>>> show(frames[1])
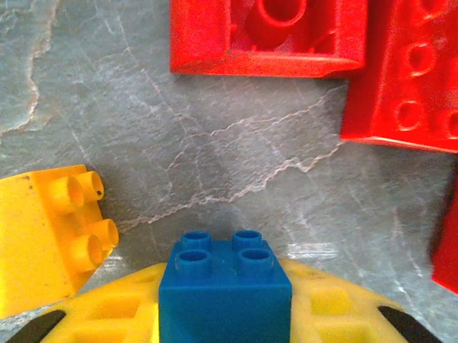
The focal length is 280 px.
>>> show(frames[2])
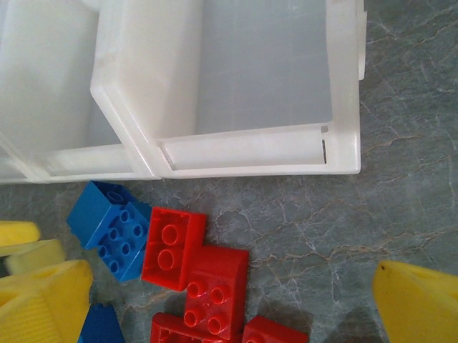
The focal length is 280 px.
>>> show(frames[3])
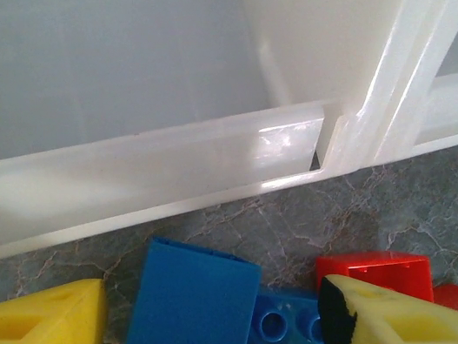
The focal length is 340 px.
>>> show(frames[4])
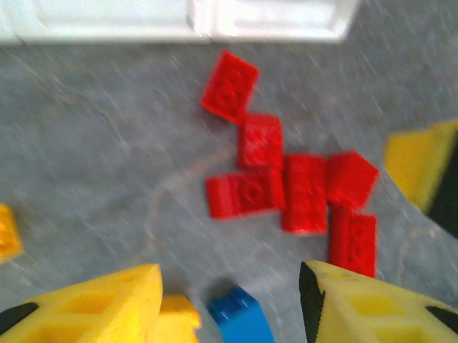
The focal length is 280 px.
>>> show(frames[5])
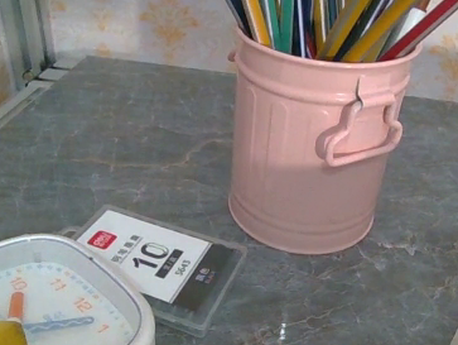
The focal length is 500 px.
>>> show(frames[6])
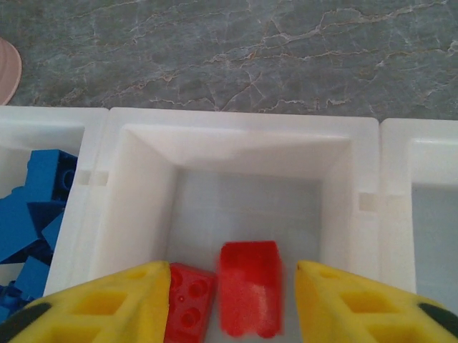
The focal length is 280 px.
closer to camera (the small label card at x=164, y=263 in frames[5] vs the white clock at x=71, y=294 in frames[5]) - The white clock
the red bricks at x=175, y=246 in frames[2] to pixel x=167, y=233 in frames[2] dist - 1.0 cm
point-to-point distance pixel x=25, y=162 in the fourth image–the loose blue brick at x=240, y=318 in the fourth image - 17.7 cm
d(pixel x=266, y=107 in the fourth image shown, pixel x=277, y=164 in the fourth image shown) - 5.7 cm
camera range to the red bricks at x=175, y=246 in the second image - 18.0 cm
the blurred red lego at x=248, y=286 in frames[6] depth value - 13.8 cm
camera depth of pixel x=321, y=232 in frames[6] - 17.4 cm
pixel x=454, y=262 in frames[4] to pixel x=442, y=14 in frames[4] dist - 28.3 cm
